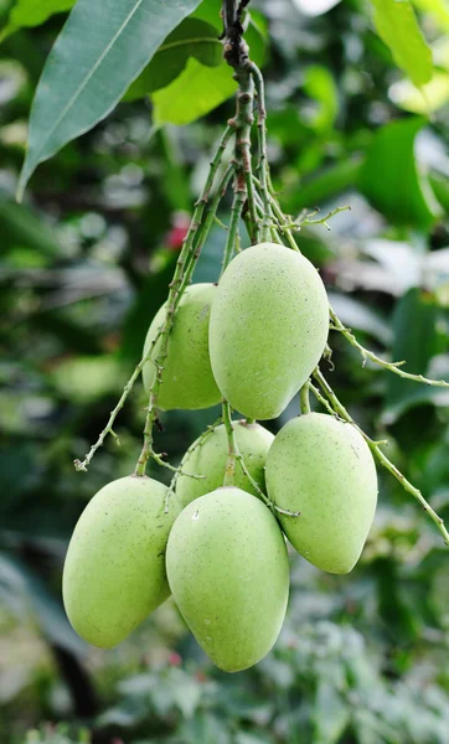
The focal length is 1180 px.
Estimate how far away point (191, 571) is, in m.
0.643
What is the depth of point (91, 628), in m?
0.688
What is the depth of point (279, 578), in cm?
66.0
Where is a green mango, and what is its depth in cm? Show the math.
Pixel: (230, 575)
Edge pixels: (217, 489), (242, 668)
Size in pixels = √((242 − 217)² + (668 − 489)²) = 181 px
Actual size ≈ 10.0 cm
Distance = focal length × actual size ÷ size in pixels = 1180 × 10.0 ÷ 181 = 65.2 cm
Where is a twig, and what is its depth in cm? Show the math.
Pixel: (166, 325)
Edge pixels: (84, 469), (231, 127)
Size in pixels = √((231 − 84)² + (469 − 127)²) = 372 px
Actual size ≈ 22.3 cm
Distance = focal length × actual size ÷ size in pixels = 1180 × 22.3 ÷ 372 = 70.7 cm
